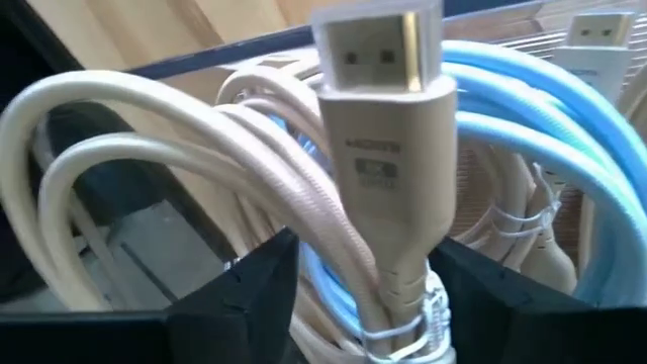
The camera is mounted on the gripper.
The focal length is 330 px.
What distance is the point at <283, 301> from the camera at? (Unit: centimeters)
8.2 cm.

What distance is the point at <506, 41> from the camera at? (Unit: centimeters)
14.3 cm.

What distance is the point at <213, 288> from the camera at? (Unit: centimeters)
6.4 cm.

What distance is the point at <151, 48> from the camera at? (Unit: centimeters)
19.4 cm.

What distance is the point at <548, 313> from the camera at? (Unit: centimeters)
5.2 cm.

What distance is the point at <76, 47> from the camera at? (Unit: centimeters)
20.8 cm.

